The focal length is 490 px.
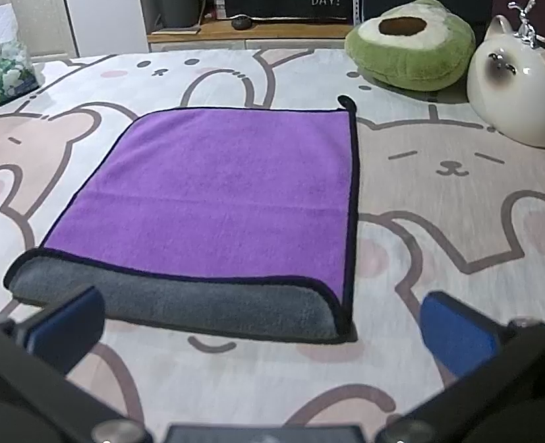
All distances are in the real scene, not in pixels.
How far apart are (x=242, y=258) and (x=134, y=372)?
0.445ft

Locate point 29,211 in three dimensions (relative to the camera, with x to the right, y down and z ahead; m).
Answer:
(-0.266, -0.007, 0.491)

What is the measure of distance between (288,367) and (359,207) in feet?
0.60

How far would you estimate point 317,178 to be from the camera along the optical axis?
0.49 meters

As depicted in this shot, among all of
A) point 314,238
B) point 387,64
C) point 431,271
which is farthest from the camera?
point 387,64

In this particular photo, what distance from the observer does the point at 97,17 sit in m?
2.22

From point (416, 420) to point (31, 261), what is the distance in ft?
1.34

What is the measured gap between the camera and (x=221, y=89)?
667mm

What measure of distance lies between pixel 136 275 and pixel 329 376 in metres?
0.18

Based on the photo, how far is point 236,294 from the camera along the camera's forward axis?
0.37 m

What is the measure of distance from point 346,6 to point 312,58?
158.4cm

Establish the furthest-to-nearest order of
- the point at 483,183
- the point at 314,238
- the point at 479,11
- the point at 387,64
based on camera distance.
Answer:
the point at 479,11
the point at 387,64
the point at 483,183
the point at 314,238

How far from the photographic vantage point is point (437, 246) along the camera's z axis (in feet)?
1.37

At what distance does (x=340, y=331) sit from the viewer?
34.4 centimetres

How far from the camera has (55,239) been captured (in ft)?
1.47

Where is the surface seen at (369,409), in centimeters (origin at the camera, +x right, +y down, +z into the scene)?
(6.5, 12.7, 30.9)

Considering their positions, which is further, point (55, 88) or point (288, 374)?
point (55, 88)

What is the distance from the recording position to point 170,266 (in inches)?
16.43

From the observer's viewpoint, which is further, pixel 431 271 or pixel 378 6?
pixel 378 6

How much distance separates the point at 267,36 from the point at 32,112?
1705 millimetres

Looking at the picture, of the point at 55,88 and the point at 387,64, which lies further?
the point at 55,88

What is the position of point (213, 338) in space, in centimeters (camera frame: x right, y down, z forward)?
(-4.4, 8.9, 36.2)

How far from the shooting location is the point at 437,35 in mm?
567
